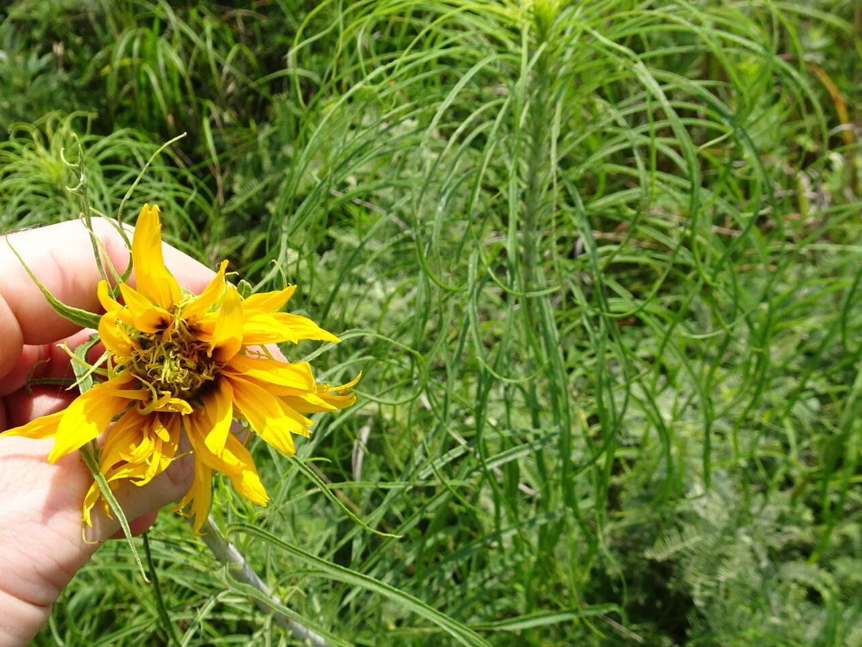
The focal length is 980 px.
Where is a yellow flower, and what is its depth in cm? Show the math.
Pixel: (189, 382)
Opposite edges: (3, 431), (333, 335)
Apparent size = sqrt((333 - 3)^2 + (431 - 335)^2) = 344 px
Actual size ≈ 7.8 cm
Distance from the camera = focal length * actual size / apparent size = 980 * 7.8 / 344 = 22.2 cm
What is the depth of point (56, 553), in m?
0.25
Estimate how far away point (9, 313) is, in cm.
31.3
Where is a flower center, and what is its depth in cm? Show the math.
Pixel: (173, 362)
Opposite edges: (133, 353), (215, 373)
Apparent size = sqrt((215 - 133)^2 + (373 - 353)^2) = 84 px
Actual size ≈ 1.9 cm
Distance from the camera = focal length * actual size / apparent size = 980 * 1.9 / 84 = 22.2 cm
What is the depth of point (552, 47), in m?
0.30
